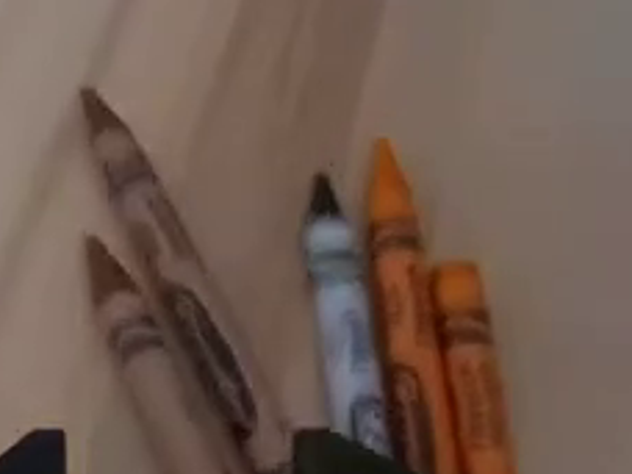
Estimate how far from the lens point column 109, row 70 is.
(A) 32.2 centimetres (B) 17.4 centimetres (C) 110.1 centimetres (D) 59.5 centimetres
(B)

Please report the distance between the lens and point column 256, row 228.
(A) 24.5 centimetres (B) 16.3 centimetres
(B)

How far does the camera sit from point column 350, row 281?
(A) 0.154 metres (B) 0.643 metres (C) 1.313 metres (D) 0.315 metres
(A)

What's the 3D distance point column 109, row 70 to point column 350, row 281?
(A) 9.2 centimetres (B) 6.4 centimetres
(B)

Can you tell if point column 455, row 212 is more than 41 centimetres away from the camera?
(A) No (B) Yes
(A)

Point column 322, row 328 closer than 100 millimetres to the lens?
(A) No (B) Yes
(A)

